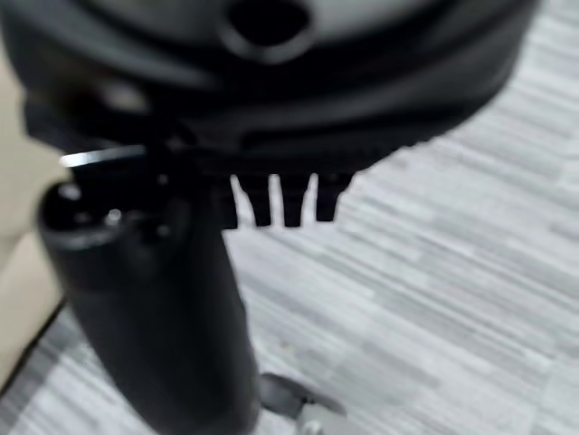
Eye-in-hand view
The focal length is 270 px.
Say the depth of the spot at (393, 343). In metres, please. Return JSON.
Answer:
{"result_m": 0.55}
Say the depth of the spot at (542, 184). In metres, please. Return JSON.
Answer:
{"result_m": 0.63}
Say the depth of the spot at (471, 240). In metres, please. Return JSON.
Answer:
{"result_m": 0.61}
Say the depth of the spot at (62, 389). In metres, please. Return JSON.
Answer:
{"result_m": 0.58}
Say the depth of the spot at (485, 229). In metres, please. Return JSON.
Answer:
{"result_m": 0.61}
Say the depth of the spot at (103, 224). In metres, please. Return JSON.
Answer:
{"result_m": 0.06}
